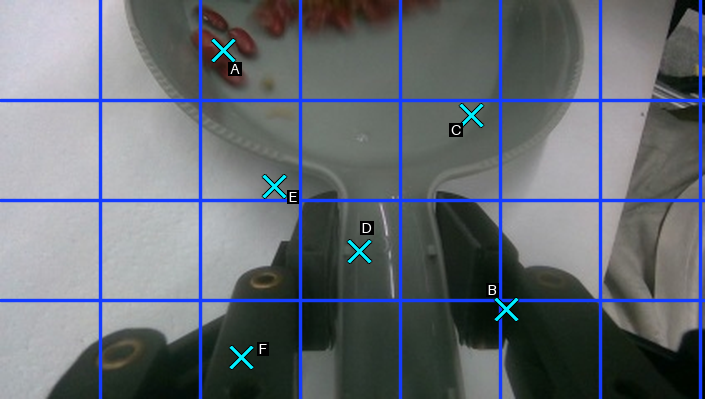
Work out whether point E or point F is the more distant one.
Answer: point E
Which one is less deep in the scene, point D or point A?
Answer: point D
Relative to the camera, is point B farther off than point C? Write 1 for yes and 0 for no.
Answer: 0
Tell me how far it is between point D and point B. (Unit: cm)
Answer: 3.5
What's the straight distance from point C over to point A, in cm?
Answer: 10.6
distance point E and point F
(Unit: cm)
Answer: 8.5
